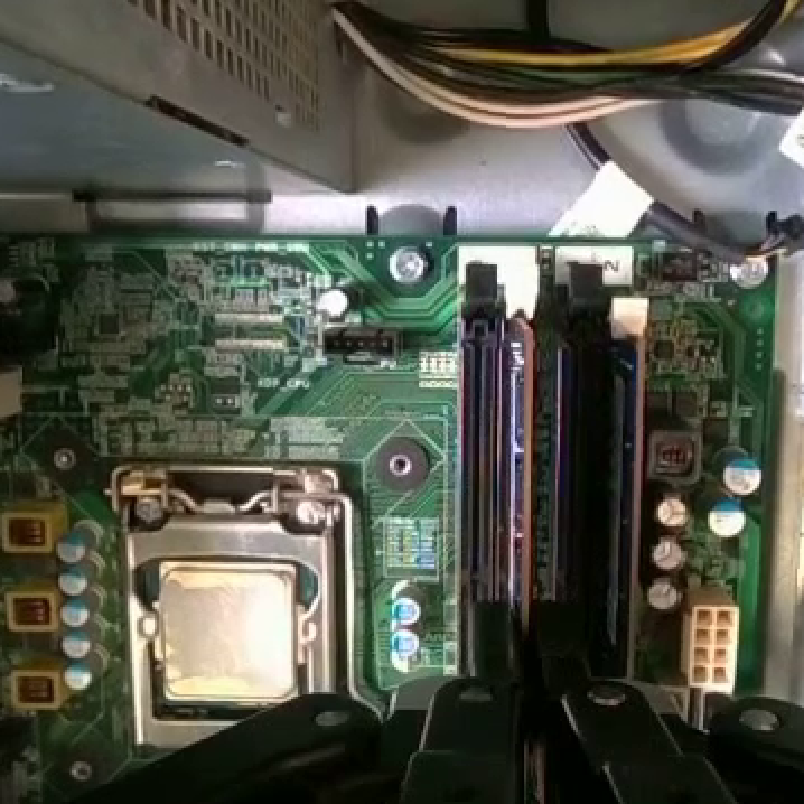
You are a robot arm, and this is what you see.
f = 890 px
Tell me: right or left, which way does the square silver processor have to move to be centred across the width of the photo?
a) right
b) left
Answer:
a
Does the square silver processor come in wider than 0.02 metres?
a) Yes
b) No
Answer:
a
